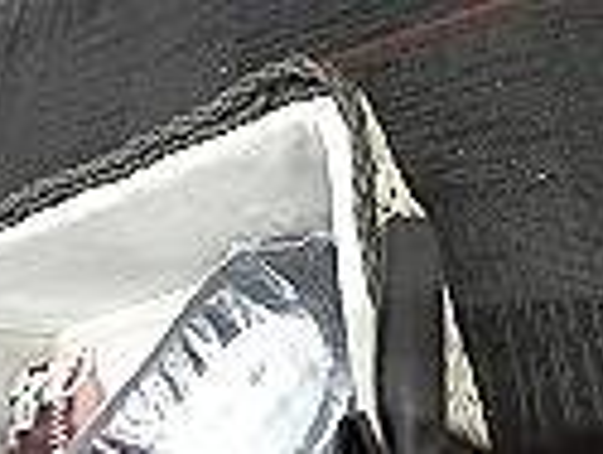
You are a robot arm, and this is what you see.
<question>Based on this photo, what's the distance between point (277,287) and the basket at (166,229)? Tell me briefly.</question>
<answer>It comes to 0.082m.</answer>
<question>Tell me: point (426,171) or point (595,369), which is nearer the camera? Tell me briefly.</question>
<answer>Point (595,369).</answer>
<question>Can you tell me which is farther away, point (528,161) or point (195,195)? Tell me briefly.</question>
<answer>Point (528,161) lies farther out.</answer>
